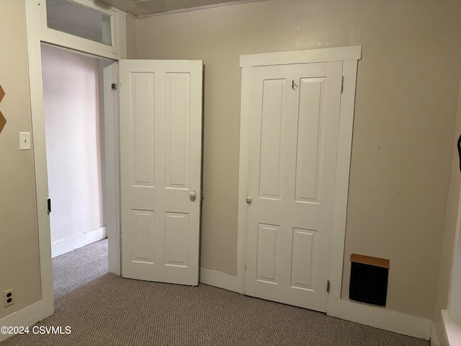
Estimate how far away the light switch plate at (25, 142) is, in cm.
213.7
